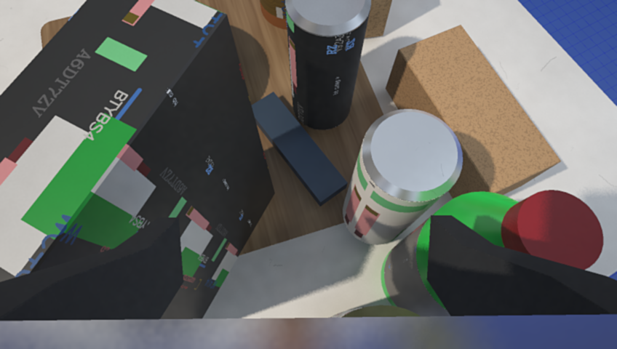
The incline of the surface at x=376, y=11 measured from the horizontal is 90°.
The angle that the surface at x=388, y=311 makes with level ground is 61°.
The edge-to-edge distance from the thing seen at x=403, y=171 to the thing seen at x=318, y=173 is 0.6 cm.
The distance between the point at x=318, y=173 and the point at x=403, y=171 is 13.4 cm.
